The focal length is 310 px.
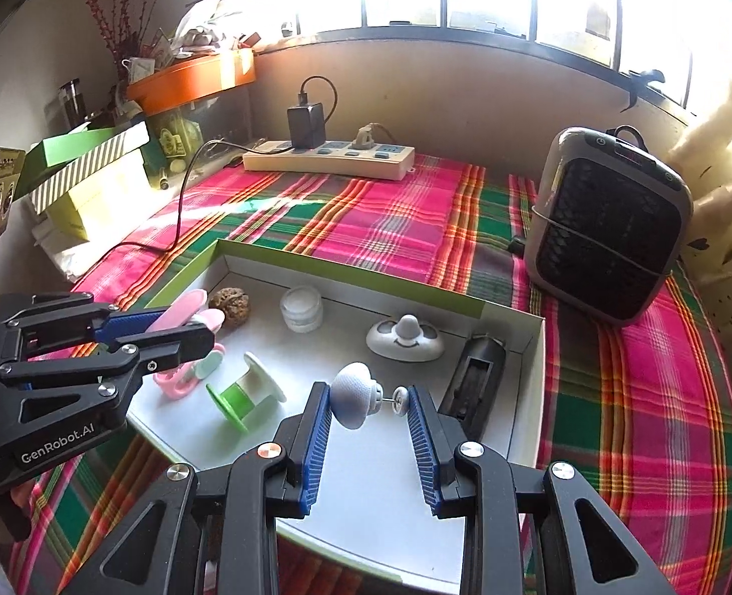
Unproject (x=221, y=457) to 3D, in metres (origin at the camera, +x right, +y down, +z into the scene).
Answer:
(-0.078, 0.085, 0.137)

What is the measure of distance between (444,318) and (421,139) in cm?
40.0

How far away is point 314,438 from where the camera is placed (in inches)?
3.22

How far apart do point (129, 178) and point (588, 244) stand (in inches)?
23.32

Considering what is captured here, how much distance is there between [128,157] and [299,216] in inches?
13.73

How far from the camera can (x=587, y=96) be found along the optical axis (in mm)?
290

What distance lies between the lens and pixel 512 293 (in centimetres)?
21.9

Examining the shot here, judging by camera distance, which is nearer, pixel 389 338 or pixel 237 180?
pixel 389 338

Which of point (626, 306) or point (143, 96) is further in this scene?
point (143, 96)

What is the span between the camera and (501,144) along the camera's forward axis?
41.1cm

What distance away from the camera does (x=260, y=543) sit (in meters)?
0.043

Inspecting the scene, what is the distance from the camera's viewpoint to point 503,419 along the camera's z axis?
5.79 inches

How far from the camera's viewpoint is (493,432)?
0.142 m

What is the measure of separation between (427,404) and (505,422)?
8.0 cm

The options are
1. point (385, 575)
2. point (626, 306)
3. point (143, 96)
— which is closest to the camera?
point (385, 575)

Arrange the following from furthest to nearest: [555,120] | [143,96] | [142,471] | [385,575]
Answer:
[143,96], [555,120], [142,471], [385,575]

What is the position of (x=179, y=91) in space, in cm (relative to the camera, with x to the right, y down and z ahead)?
(-30.7, -34.8, 35.9)

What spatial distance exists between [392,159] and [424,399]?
326mm

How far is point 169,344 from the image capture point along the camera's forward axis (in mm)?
118

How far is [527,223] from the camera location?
298mm

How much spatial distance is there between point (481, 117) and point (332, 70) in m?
0.274

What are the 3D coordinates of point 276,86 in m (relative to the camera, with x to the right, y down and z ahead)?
(-0.178, -0.423, 0.494)

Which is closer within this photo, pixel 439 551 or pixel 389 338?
pixel 439 551
